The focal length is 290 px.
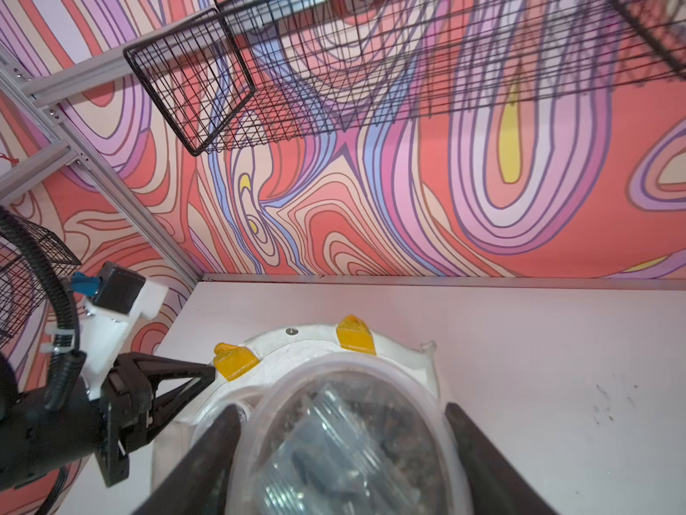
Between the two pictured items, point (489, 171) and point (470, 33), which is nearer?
point (470, 33)

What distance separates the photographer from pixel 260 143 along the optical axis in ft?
1.595

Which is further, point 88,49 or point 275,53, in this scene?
point 88,49

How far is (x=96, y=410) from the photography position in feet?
0.745

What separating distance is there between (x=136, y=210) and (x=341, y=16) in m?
0.609

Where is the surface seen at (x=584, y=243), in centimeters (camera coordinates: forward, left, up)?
(47.0, -38.9, 2.2)

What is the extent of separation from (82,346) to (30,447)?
0.066m

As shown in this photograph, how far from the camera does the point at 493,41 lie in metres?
0.325

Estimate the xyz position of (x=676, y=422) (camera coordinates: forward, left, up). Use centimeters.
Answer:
(34.7, -39.4, -18.1)

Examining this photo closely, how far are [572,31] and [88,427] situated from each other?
0.564 m

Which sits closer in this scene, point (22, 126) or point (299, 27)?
point (299, 27)

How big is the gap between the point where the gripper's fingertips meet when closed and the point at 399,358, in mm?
176

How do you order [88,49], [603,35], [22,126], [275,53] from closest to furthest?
[603,35]
[275,53]
[88,49]
[22,126]

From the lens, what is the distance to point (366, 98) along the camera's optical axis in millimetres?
401

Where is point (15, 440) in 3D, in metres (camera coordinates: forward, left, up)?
(0.192, 0.223, -0.117)

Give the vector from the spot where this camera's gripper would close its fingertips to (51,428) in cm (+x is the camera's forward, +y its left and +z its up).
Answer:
(11.1, 21.2, -6.6)

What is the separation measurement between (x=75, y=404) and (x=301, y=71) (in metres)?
0.416

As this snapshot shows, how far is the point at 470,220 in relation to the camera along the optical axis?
0.492 meters

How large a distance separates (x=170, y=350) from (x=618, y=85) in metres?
0.855

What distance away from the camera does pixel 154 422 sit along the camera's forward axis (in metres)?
0.268

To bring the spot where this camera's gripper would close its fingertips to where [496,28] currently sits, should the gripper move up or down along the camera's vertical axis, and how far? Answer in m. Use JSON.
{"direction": "up", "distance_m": 0.284}

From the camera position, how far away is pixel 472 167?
42.8 centimetres

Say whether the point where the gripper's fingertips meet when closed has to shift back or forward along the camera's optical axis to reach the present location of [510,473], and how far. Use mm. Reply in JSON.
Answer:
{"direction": "back", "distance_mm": 36}

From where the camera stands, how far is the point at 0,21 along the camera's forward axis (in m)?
0.438

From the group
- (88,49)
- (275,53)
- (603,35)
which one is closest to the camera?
(603,35)

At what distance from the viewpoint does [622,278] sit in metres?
0.487

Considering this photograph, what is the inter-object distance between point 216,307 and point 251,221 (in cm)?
22.5
